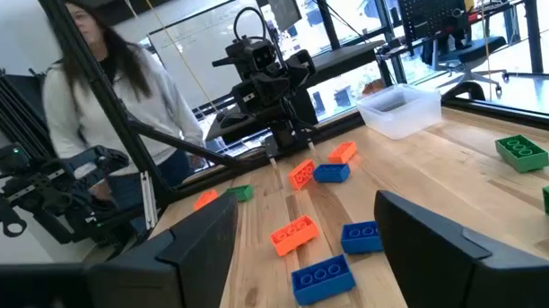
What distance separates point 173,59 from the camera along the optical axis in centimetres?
336.6

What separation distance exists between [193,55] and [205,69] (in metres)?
0.203

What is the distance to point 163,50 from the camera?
10.964ft

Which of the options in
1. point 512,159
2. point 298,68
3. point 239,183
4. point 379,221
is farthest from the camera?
point 239,183

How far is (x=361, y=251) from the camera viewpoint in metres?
0.345

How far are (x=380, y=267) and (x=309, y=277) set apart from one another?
0.262 feet

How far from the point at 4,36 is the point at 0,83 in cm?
93.8

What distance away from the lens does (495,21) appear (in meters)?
2.933

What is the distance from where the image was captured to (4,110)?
2.385 m

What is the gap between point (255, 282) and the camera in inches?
14.77

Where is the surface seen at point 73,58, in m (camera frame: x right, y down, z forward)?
(-0.462, -0.219, 0.672)

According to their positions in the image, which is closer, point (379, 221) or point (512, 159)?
point (379, 221)

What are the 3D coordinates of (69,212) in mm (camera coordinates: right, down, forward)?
(-558, 160, 800)

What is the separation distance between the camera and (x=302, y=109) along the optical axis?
45.78 inches

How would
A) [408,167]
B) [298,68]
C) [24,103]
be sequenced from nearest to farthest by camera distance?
1. [408,167]
2. [298,68]
3. [24,103]

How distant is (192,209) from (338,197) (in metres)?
0.372

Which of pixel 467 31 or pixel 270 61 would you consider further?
pixel 467 31

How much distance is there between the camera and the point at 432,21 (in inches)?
86.21

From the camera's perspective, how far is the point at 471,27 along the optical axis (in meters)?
2.533

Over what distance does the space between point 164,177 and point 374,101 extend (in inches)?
24.72

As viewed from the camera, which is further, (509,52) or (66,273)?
(509,52)

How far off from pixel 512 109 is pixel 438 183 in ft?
0.784

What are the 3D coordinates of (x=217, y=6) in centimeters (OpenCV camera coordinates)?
(-65.5, -170.1, 334.7)
